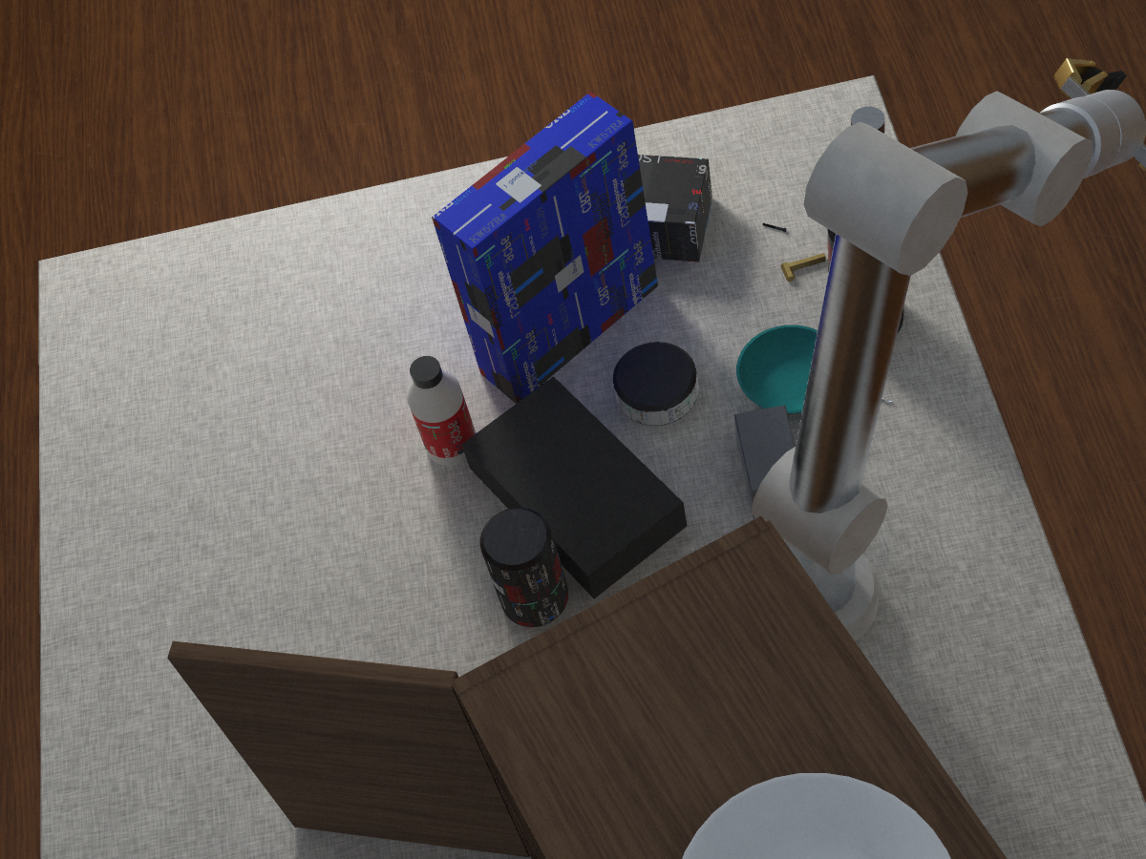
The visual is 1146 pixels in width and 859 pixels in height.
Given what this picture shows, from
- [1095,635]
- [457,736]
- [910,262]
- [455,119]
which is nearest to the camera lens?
[910,262]

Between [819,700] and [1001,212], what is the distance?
6.331 feet

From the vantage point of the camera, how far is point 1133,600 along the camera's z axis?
2.58 metres

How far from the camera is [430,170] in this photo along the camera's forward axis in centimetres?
321.5

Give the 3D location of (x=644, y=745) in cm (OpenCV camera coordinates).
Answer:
(4.9, 21.9, 122.7)

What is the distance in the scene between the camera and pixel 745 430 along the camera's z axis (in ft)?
5.64

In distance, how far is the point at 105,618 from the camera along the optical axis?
1764 millimetres

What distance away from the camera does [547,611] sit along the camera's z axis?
167.2 cm

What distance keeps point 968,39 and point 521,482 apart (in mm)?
1834

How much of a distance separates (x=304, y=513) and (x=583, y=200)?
0.43 m

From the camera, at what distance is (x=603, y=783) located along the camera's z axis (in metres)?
1.22

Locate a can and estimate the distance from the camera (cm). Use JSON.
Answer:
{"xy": [524, 567], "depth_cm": 159.5}

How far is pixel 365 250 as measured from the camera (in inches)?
77.80

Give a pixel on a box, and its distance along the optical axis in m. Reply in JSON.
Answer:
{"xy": [576, 485], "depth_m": 1.719}

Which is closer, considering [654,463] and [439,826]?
[439,826]

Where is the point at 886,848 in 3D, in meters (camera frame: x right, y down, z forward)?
(0.204, 0.273, 1.157)

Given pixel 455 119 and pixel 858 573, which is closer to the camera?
pixel 858 573

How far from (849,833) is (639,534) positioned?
0.55 meters

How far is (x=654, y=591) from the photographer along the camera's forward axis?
1291 mm
